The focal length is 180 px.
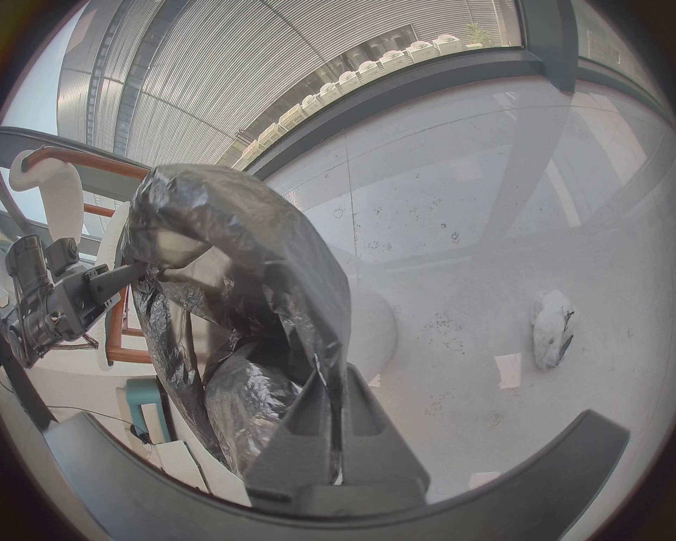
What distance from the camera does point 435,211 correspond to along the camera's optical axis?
0.309 m

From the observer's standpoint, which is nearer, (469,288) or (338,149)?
(469,288)

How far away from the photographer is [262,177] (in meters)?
0.651

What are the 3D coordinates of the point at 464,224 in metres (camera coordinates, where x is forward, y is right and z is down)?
(0.277, 0.225, -0.083)

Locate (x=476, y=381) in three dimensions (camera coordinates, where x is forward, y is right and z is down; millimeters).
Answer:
(225, 229, 179)

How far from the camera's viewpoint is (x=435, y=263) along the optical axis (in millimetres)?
298

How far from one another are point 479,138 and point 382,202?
261mm

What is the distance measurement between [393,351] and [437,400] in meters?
0.122

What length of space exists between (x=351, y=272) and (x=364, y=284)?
41mm

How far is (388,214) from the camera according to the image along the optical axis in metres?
0.362

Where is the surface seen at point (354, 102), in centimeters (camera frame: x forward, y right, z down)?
(40.4, 4.9, -47.8)

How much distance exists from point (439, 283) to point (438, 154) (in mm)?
270

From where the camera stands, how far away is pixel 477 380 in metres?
0.225

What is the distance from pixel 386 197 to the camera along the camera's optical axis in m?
0.371

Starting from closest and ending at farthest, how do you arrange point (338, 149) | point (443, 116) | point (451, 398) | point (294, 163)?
point (451, 398) < point (443, 116) < point (338, 149) < point (294, 163)

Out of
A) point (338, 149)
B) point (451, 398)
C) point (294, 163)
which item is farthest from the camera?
point (294, 163)

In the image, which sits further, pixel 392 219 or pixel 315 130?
pixel 315 130

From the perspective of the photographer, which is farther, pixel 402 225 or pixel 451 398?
pixel 402 225

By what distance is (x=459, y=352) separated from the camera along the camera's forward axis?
0.825ft

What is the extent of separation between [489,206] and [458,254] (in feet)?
0.350

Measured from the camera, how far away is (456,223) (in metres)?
0.285

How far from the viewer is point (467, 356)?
24.3 cm

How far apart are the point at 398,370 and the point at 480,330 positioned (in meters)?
0.159
